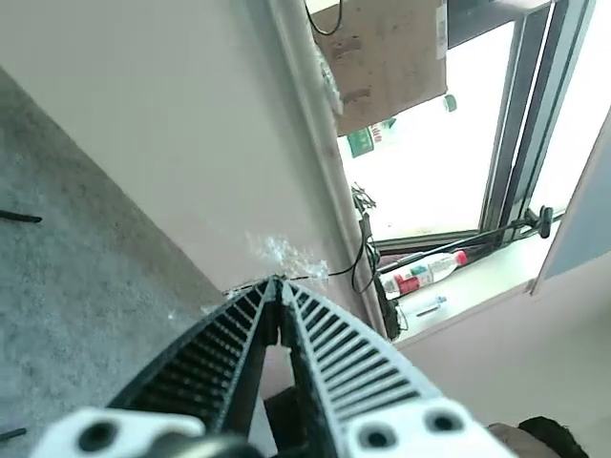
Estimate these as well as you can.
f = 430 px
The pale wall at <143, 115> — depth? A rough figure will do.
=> 45 cm
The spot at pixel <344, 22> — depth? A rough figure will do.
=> 43 cm
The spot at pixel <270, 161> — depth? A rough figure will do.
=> 54 cm
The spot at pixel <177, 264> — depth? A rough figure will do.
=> 60 cm
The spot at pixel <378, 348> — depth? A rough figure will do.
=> 10 cm
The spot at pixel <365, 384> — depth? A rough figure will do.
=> 9 cm
